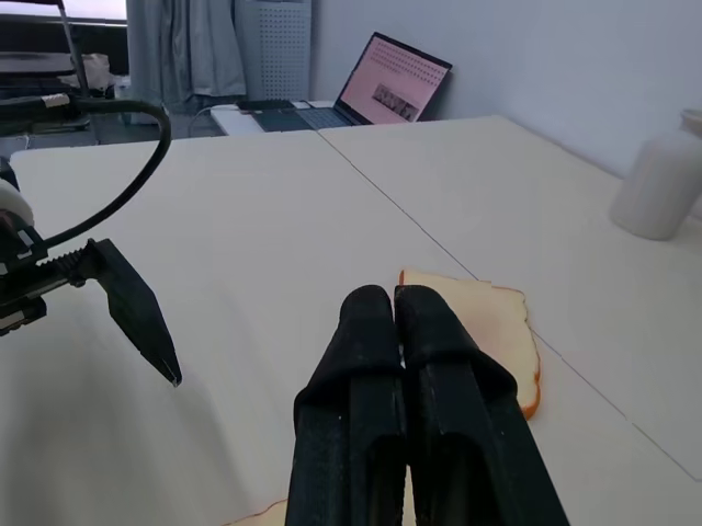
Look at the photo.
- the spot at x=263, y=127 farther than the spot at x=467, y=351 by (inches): 38.3
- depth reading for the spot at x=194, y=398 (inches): 10.8
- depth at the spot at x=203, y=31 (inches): 48.1
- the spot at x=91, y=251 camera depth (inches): 8.8
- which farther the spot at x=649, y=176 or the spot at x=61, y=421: spot at x=649, y=176
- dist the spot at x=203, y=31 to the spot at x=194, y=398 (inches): 49.4
